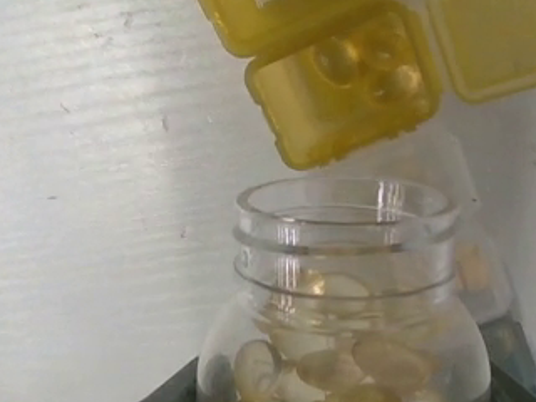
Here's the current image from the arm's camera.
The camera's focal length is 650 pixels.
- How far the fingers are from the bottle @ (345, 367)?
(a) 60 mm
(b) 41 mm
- a
